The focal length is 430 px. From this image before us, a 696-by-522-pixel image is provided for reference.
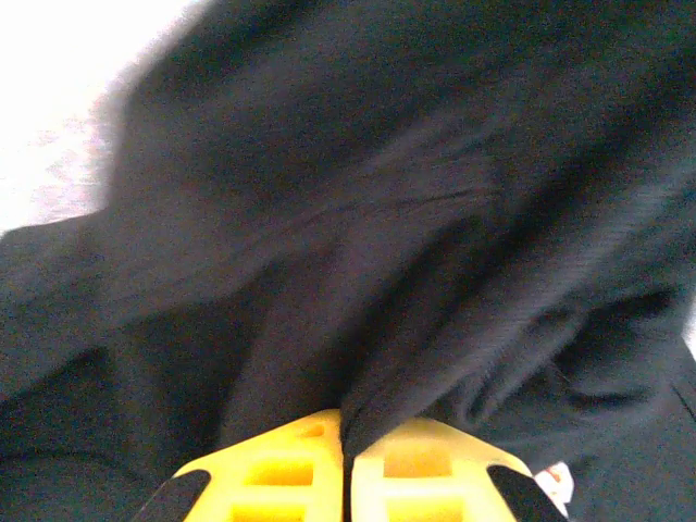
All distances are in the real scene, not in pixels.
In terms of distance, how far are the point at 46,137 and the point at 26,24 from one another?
0.252ft

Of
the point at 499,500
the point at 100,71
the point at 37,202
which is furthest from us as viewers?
the point at 100,71

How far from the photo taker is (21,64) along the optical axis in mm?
238

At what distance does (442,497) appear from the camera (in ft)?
0.187

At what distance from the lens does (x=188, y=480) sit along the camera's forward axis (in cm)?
6.1

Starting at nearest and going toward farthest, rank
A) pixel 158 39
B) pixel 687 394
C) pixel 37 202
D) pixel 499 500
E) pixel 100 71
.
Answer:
pixel 499 500
pixel 37 202
pixel 100 71
pixel 158 39
pixel 687 394

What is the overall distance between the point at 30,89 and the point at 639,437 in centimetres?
43.7

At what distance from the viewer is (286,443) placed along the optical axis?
0.070 m

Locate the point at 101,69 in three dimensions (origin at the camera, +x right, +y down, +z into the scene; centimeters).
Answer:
(-14.4, -11.5, 25.3)

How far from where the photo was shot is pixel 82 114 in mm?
239

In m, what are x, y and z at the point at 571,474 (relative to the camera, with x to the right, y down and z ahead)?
(0.138, 0.128, 0.256)

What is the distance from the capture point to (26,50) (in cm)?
24.1

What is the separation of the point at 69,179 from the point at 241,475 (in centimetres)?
22.2

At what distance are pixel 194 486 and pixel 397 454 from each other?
31mm

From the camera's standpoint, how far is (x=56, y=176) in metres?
0.223

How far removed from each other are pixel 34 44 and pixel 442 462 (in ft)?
1.003

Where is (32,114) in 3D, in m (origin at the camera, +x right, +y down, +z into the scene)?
(-0.169, -0.080, 0.230)

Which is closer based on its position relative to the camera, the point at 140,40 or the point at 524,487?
the point at 524,487

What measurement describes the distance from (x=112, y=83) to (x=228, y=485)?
0.870 feet

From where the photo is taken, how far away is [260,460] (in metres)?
0.066

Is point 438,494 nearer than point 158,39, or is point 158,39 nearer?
point 438,494

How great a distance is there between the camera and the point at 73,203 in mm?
222

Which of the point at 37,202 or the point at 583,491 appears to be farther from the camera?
the point at 583,491
